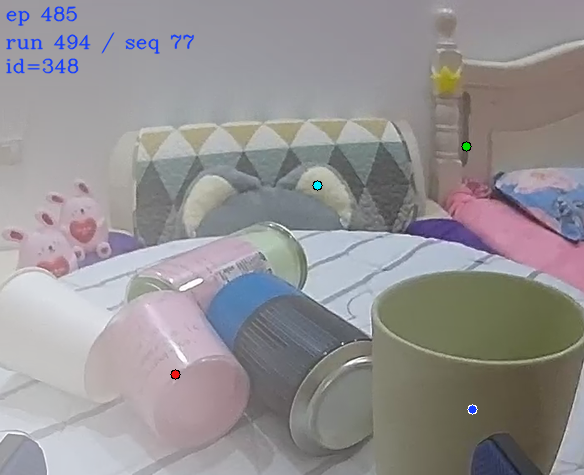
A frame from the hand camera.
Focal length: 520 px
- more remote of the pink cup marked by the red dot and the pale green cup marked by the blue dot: The pink cup.
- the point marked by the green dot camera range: 136.5 centimetres.
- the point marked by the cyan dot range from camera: 111.0 centimetres.
